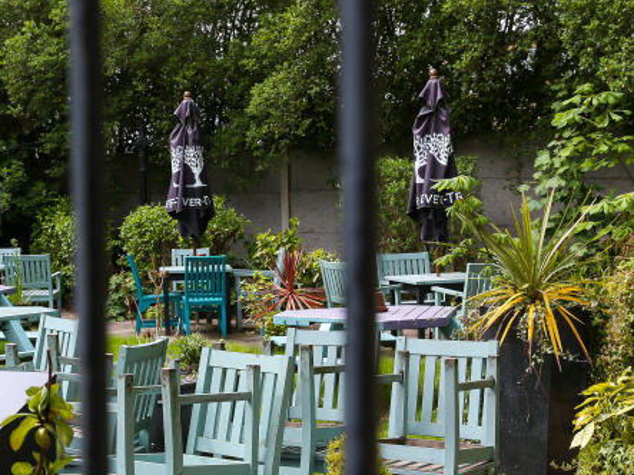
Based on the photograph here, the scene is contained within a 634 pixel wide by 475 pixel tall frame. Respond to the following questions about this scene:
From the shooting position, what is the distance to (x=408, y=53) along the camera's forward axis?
13779mm

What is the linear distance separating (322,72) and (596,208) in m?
7.42

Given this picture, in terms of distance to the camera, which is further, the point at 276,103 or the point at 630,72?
the point at 276,103

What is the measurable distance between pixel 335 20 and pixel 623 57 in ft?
13.6

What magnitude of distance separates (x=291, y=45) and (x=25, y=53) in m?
4.23

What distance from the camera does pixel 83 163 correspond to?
22.2 inches

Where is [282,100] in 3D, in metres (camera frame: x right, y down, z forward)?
(-0.46, -1.77, 14.05)

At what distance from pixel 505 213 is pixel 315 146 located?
2.85 m

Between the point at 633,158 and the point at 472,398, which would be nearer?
the point at 472,398

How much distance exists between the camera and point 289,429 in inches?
168

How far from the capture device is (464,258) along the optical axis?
10636 millimetres

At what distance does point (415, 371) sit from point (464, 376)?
0.31 m

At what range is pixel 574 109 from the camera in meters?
10.6

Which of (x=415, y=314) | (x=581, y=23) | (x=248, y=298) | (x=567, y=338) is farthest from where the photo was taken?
(x=581, y=23)

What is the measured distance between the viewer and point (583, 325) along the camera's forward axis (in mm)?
4898

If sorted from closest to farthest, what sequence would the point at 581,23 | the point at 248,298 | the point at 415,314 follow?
the point at 415,314 < the point at 248,298 < the point at 581,23

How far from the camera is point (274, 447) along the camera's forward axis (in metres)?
3.88

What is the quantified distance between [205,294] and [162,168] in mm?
5969

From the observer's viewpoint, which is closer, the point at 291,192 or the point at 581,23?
the point at 581,23

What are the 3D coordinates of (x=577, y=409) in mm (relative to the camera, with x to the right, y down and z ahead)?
(1163, 776, 4864)

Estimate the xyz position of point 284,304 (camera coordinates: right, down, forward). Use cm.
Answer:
(-29, 57, 917)

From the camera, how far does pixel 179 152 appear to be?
1085 centimetres

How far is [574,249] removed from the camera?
538cm
